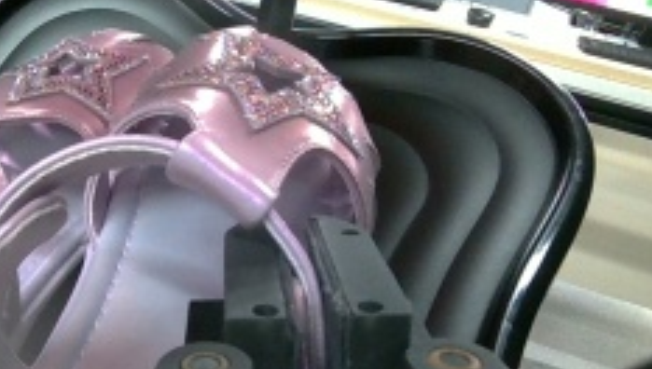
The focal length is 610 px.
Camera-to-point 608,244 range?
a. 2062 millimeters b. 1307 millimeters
b. 1307 millimeters
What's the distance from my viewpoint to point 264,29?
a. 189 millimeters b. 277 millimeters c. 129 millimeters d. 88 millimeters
b. 277 millimeters
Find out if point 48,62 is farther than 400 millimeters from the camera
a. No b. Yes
a. No
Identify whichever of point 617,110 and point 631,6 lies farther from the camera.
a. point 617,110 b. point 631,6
b. point 631,6
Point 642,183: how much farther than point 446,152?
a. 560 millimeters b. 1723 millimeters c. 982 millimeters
c. 982 millimeters
